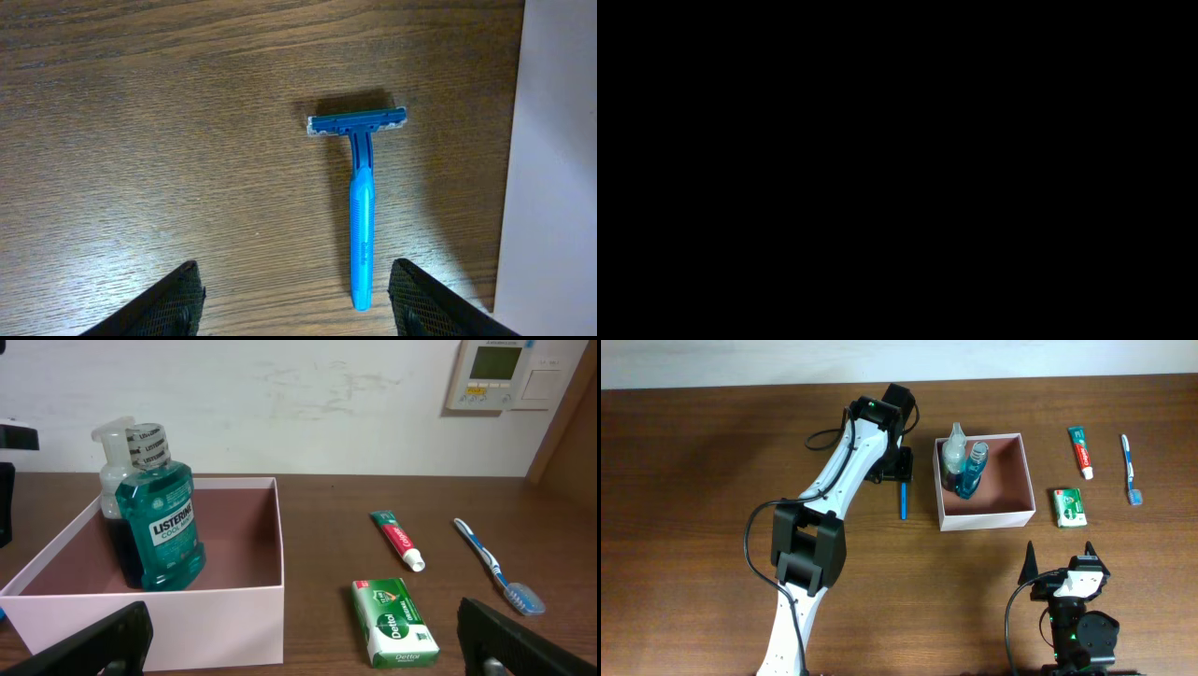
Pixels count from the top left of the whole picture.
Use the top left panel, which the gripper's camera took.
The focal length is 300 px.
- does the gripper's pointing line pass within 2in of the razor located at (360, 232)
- Yes
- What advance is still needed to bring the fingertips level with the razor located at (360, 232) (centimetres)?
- Roughly 4.7cm.
